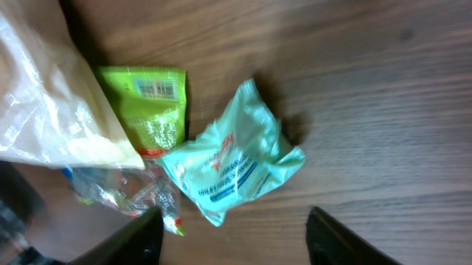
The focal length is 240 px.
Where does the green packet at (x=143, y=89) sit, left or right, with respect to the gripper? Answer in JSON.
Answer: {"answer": "left"}
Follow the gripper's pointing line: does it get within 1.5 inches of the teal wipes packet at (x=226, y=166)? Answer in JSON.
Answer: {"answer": true}
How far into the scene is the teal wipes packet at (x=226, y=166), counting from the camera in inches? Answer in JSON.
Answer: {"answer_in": 6.3}
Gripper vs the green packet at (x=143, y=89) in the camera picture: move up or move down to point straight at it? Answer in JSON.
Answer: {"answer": "up"}
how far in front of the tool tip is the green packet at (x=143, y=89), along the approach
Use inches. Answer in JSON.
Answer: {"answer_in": 4.7}
